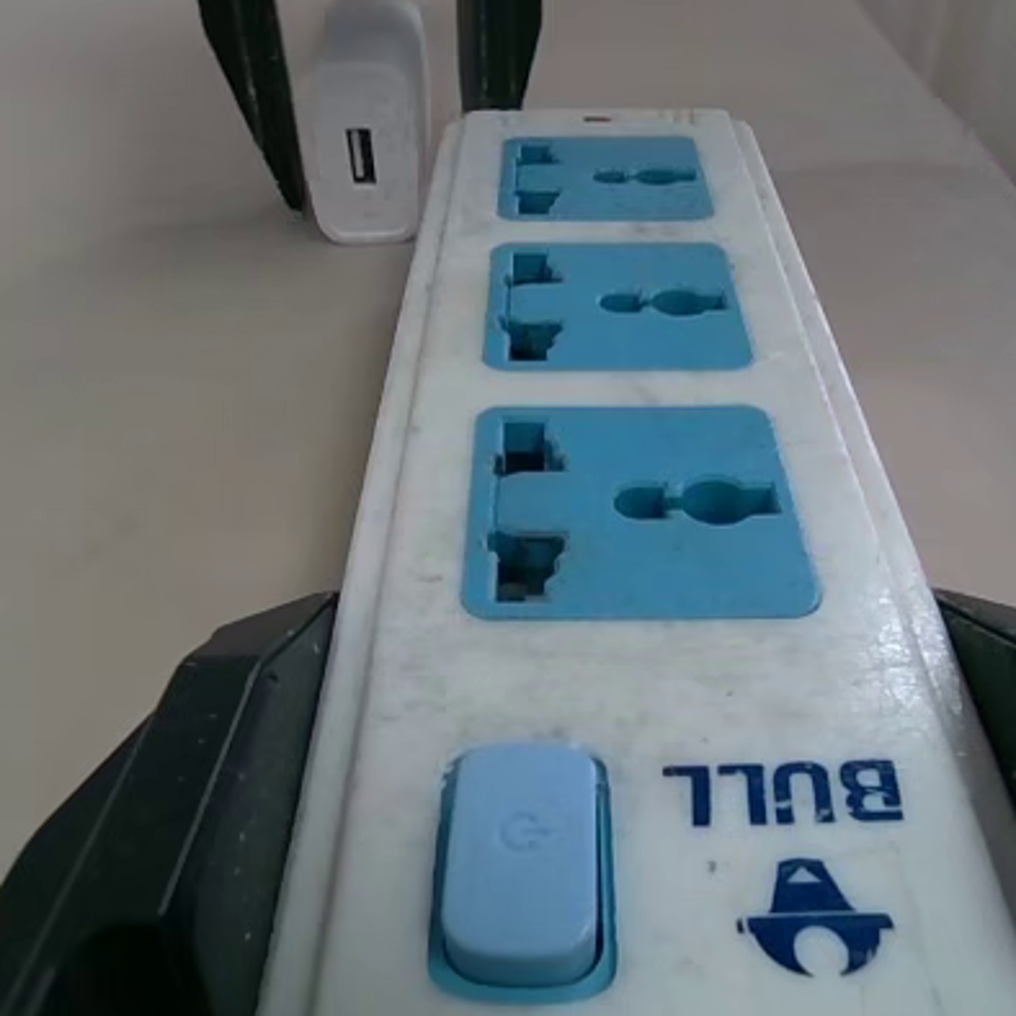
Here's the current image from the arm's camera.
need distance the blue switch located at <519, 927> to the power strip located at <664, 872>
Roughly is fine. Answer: 1 centimeter.
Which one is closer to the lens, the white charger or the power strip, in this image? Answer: The power strip.
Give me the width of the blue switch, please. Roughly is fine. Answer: 1 centimeter.
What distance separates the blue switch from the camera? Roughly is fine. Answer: 6 centimeters.
